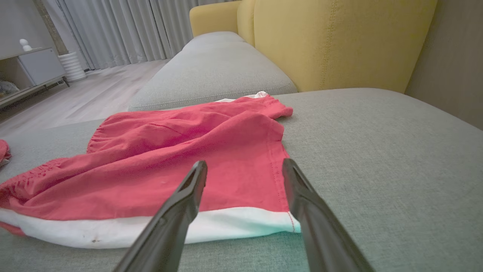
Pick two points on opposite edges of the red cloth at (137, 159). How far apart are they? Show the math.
Physical size ≈ 27.2 cm
Endpoints: (44, 163), (286, 153)
Size in the image = √((286 − 44)² + (163 − 153)²) = 242 px
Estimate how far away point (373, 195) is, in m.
0.173
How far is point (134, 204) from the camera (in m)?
0.163
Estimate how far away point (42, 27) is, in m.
2.254
